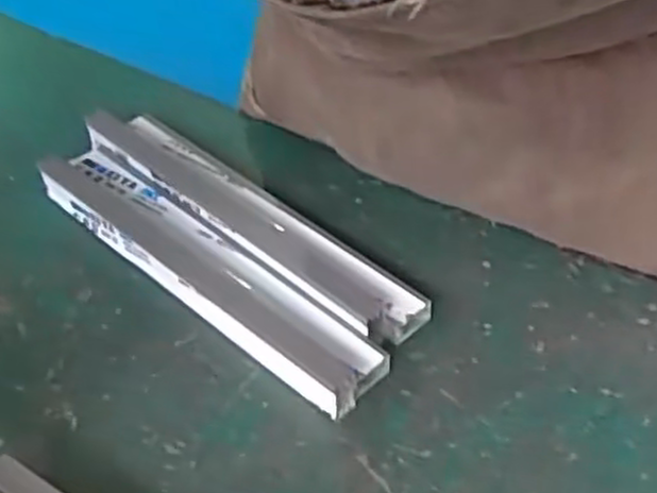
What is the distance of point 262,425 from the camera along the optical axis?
0.407 m

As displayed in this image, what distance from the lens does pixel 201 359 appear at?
44.0 cm

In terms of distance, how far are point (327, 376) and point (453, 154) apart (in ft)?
0.464

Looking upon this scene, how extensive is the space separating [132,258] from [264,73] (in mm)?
163

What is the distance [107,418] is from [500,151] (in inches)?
9.78

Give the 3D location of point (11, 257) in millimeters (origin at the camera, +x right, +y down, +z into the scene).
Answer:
(-201, 7, 512)

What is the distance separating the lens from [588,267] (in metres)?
0.484

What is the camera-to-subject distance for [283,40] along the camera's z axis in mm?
519

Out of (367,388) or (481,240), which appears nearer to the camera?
(367,388)

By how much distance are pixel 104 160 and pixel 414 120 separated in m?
0.224

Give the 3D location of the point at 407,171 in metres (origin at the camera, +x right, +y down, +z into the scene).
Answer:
(0.047, -0.044, 0.489)

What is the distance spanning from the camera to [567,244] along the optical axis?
0.485 m

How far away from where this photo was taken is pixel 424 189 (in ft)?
1.637

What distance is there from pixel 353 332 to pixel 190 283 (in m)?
0.097

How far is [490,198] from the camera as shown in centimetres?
46.8

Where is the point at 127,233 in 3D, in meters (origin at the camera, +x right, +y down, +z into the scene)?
(-0.122, -0.008, 0.493)

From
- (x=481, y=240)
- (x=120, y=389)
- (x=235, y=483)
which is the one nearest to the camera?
(x=235, y=483)

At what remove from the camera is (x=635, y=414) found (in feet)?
1.333

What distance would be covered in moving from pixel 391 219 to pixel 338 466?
193mm

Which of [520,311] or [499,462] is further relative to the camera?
[520,311]

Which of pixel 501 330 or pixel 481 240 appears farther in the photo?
pixel 481 240

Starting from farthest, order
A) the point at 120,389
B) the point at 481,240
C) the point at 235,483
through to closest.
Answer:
the point at 481,240 > the point at 120,389 > the point at 235,483

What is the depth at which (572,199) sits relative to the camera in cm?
44.6
